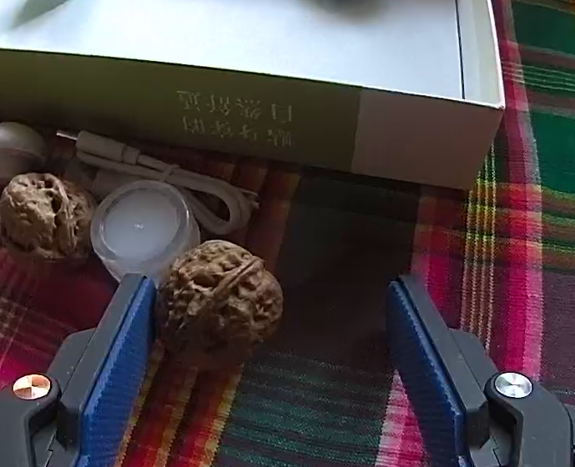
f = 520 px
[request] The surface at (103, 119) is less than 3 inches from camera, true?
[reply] No.
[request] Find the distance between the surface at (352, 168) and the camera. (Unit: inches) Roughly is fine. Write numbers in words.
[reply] Six inches.
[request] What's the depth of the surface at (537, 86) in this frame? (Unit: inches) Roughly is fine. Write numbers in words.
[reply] Seven inches.
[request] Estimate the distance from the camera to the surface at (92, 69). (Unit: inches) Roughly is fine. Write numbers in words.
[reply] Five inches.
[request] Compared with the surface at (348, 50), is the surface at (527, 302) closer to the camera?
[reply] Yes.
